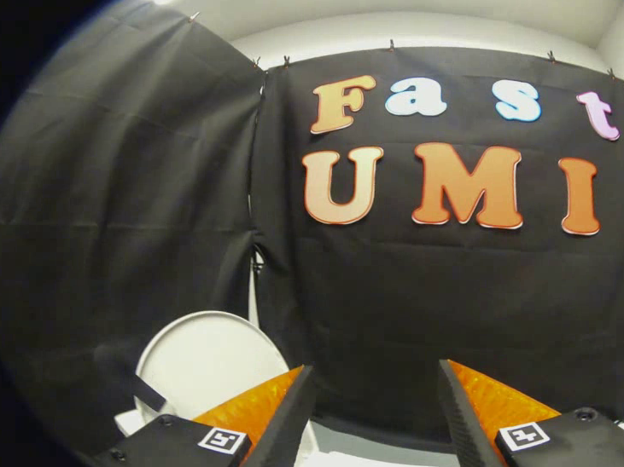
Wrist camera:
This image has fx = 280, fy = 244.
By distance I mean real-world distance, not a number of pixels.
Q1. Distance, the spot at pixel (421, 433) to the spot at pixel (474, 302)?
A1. I'd say 80.4cm.

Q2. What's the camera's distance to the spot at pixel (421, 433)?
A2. Depth: 90.4cm.

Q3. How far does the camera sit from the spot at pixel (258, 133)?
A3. Roughly 141.0cm from the viewpoint.

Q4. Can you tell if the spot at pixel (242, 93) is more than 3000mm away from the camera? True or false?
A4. false

